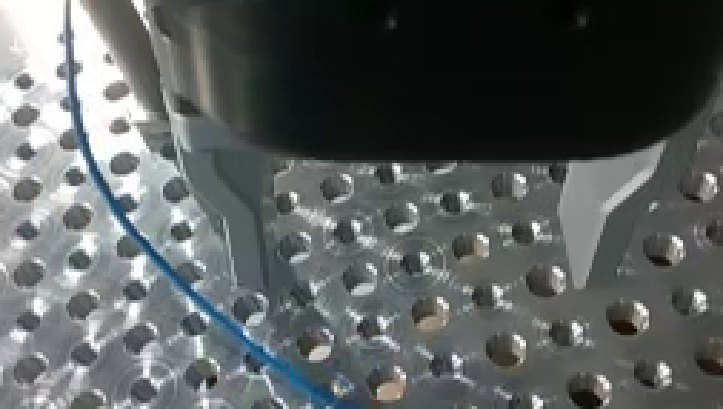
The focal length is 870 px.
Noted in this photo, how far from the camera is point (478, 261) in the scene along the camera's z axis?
0.690ft

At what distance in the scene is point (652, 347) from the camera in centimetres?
19.2

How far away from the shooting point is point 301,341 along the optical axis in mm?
207

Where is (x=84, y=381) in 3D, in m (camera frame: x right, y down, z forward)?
(-0.068, 0.043, 0.211)

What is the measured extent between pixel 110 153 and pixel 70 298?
0.046m

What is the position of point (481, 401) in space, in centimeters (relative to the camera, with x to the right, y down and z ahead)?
(2.7, 4.4, 19.2)

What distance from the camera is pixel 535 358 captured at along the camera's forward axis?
0.639ft

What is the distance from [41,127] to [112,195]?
0.133 ft

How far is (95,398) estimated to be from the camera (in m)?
0.208

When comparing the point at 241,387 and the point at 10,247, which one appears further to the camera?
the point at 10,247

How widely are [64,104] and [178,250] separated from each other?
69 millimetres

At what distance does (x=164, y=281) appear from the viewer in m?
0.223

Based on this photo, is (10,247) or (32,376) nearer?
(32,376)

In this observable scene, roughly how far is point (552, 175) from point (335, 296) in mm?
63

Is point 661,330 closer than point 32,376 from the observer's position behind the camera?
Yes

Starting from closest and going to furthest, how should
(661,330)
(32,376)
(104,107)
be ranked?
(661,330)
(32,376)
(104,107)

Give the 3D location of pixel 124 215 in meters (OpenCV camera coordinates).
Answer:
(-0.063, 0.003, 0.232)

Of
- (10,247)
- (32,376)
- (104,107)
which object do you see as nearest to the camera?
(32,376)

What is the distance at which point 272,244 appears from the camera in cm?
22.2

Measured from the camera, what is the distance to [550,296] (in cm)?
20.8

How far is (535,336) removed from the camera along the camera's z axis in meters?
0.198

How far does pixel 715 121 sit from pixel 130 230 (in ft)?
0.504

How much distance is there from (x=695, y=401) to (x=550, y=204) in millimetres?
58
